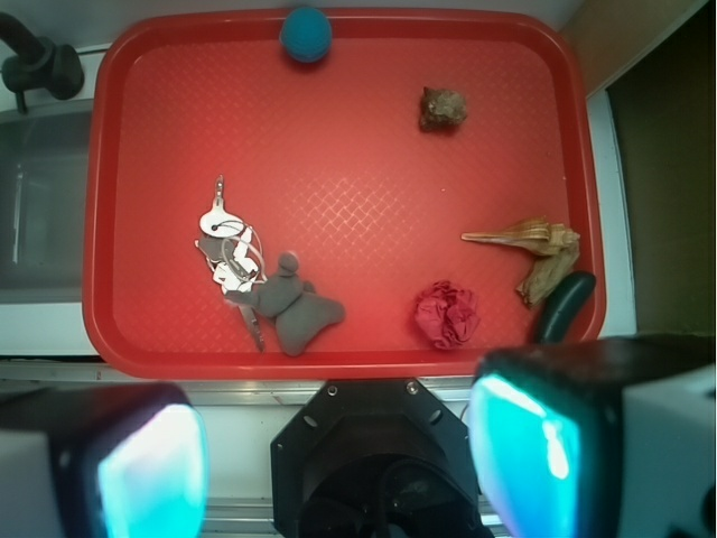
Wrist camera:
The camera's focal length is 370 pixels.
Looking through the camera, the spot at (x=37, y=120) is about 32.6 centimeters away.
The direct distance between the blue ball at (x=305, y=31) and the brown rock at (x=445, y=109) works out to 13.4 centimeters.
From the lens, the blue ball at (x=305, y=31) is about 30.0 centimeters away.
In camera coordinates, the tray at (x=370, y=168) has a depth of 31.5 centimeters.
The spot at (x=508, y=84) has a depth from the camera of 32.4 centimeters.
The distance from the spot at (x=508, y=84) to the tray at (x=370, y=168) is 15.1 centimeters.
